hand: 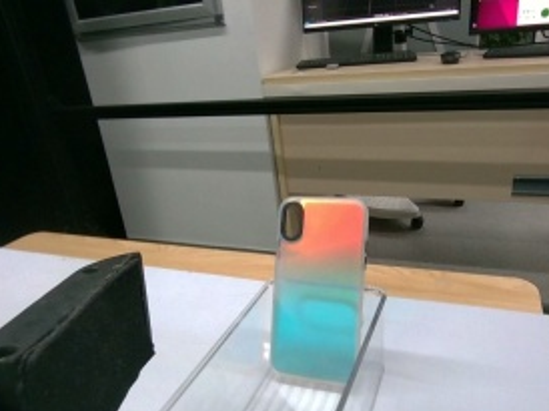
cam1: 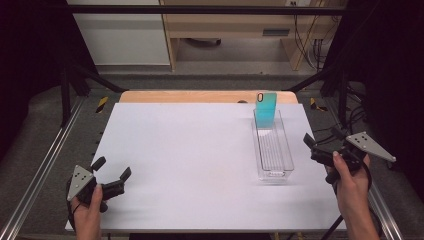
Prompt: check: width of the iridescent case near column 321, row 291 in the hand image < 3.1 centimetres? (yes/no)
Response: no

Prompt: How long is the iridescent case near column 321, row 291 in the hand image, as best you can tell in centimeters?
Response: 14.3 centimetres

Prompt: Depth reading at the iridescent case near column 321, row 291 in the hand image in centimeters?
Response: 34.3 centimetres

